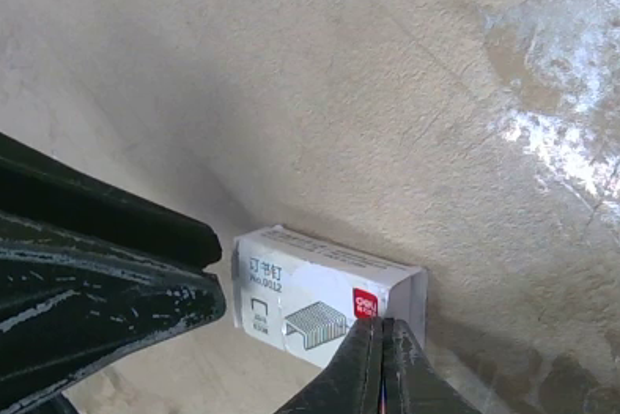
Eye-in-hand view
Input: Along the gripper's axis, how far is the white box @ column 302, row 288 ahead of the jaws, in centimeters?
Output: Roughly 1.6 centimeters.
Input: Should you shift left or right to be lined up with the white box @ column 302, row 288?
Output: Left, I think.
